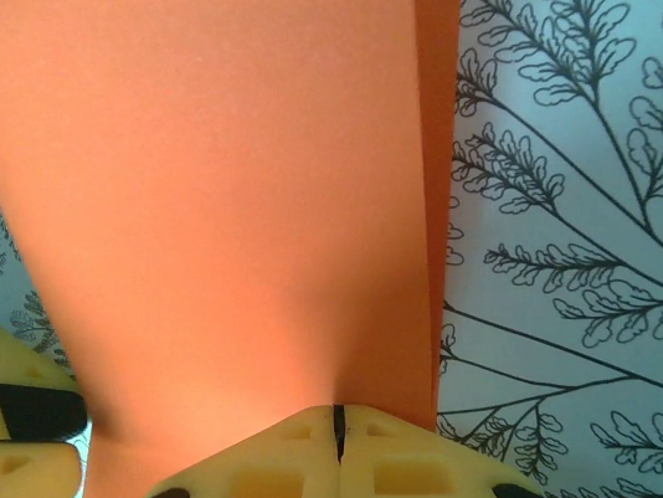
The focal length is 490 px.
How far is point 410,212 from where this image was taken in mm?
75

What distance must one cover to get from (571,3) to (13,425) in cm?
15.8

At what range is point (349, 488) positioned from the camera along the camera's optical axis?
0.06m

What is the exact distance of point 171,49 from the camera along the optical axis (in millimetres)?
86

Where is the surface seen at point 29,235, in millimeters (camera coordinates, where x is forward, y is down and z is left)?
(123, -3, 77)

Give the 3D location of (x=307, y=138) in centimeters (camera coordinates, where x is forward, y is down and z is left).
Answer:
(7.9, -1.8, 0.4)

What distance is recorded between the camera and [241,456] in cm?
7.1

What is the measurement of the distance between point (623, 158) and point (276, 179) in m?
0.05

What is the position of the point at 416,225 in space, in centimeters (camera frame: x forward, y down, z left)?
(7.6, -0.4, -1.3)

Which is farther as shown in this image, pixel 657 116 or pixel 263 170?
pixel 263 170

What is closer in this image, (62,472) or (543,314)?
(543,314)

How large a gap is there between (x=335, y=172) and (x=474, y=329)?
0.110ft

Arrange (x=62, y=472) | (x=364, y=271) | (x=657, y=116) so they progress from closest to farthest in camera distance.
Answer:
(x=657, y=116) < (x=364, y=271) < (x=62, y=472)

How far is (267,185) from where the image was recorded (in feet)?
0.28

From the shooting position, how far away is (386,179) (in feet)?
0.25

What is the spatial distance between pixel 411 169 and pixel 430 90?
0.038 feet

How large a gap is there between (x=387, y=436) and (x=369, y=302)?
22 mm

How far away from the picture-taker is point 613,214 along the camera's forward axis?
0.06 metres

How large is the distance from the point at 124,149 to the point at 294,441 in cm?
6.6

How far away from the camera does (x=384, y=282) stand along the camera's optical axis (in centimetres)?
8.0

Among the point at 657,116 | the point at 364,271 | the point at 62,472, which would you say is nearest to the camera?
the point at 657,116

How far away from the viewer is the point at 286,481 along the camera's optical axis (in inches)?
2.77
